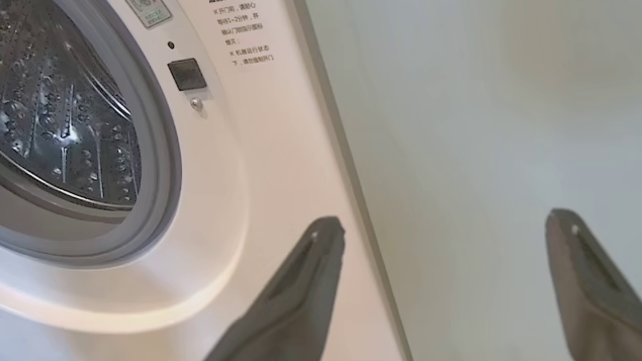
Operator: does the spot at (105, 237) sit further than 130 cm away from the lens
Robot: no
